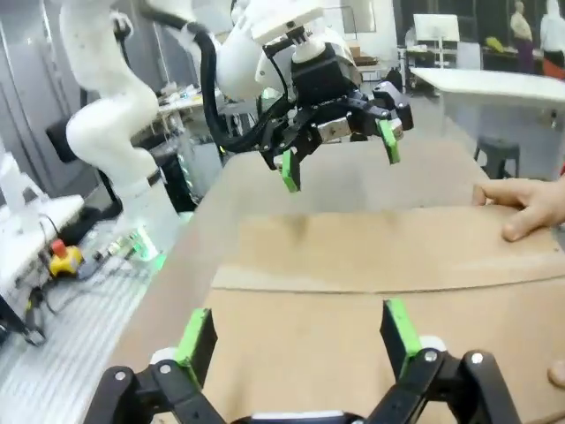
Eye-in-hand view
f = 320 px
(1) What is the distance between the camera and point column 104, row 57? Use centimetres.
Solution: Point column 104, row 57 sits about 53.2 cm away.
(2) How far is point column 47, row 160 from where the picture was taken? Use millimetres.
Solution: Approximately 2128 mm.
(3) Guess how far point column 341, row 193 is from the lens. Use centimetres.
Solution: Around 57.4 cm.
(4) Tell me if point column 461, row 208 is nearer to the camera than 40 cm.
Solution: Yes.
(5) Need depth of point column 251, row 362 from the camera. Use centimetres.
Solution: That's 20.2 cm.
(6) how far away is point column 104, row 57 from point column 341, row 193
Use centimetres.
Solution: Roughly 55.6 cm in a straight line.
